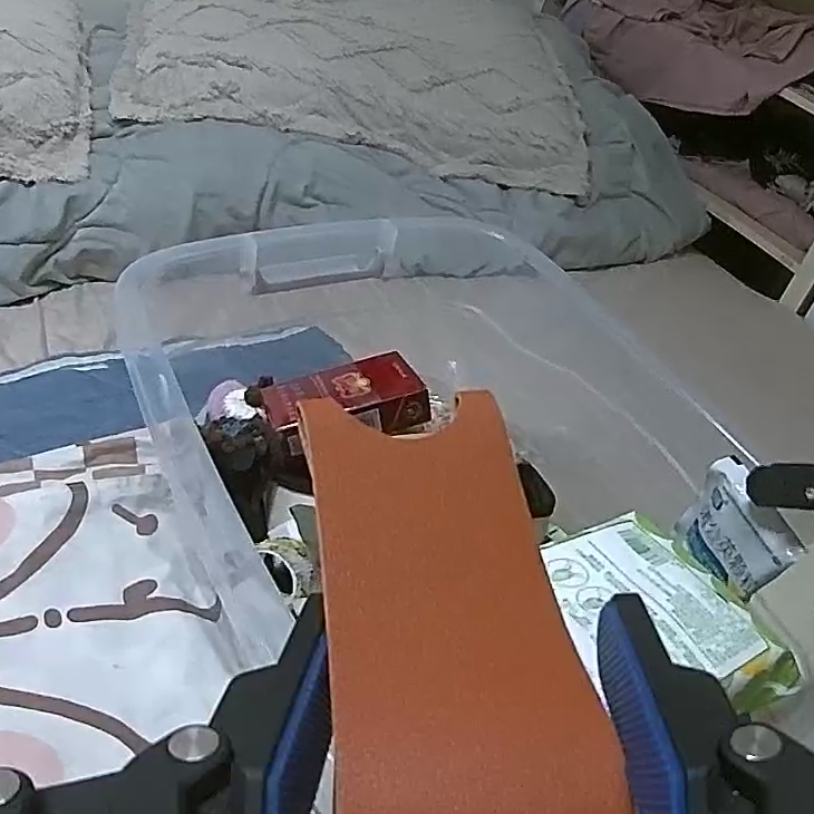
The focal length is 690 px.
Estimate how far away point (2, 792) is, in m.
0.061
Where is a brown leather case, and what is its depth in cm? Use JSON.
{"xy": [483, 794], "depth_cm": 8.5}
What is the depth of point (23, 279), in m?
0.554
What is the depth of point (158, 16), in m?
0.675
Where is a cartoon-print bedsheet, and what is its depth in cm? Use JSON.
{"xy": [61, 628], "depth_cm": 35.0}
